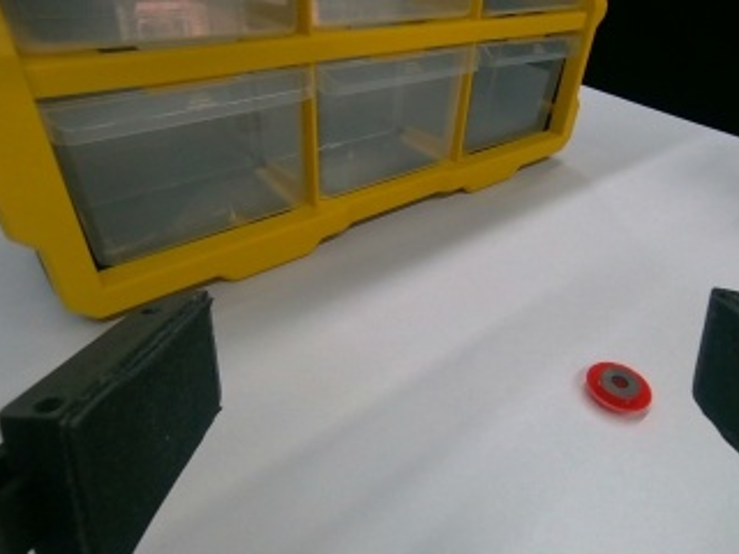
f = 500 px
How far away from the viewer does point [26, 497] sit? Reply in plain English.

It's 5.9 centimetres away.

Depth of point [721, 93] from the viewer? Reply in plain English.

Somewhere near 82.1 centimetres.

Given point [469, 384] and point [47, 88], return the one closer to the camera. Reply in plain English.

It's point [47, 88].

how far apart point [319, 114] and point [469, 384]
Reply in plain English.

It comes to 16.3 centimetres.

Does point [670, 271] lie beyond 17 centimetres of the camera? Yes or no?

yes

From where this photo was taken, how far away is point [319, 114]? Reply in plain English.

The depth is 27.5 centimetres.

Camera-to-point [160, 340] range? Reply in plain English.

Close to 7.6 centimetres.

I want to know how far point [26, 497] is from point [47, 88]. Reply in plain English.

Approximately 17.9 centimetres.

